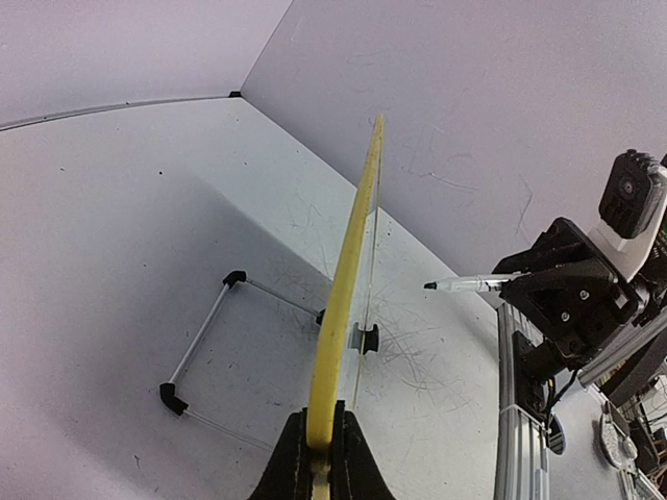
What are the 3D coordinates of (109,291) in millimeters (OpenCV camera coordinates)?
(-178, 39, 256)

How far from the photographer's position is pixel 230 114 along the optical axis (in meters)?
0.62

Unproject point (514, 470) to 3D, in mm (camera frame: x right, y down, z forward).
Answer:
(237, 283, 337)

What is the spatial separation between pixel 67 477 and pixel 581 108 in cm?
80.9

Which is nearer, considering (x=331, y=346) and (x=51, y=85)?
(x=331, y=346)

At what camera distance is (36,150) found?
0.30 meters

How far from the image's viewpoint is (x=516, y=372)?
1.618 ft

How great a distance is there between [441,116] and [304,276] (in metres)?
0.41

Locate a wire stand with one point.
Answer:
[202, 328]

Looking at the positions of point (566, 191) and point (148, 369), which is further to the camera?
point (566, 191)

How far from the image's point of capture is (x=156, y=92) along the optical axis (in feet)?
1.77

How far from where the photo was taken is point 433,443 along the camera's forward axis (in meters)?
0.33

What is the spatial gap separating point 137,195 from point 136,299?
0.449ft

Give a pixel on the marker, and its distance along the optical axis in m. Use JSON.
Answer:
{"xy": [463, 281], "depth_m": 0.188}

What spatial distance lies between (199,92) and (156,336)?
0.55 metres

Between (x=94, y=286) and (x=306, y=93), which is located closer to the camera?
(x=94, y=286)

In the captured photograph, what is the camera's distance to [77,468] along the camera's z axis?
152 mm

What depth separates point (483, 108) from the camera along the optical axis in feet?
1.88

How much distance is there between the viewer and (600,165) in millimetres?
508
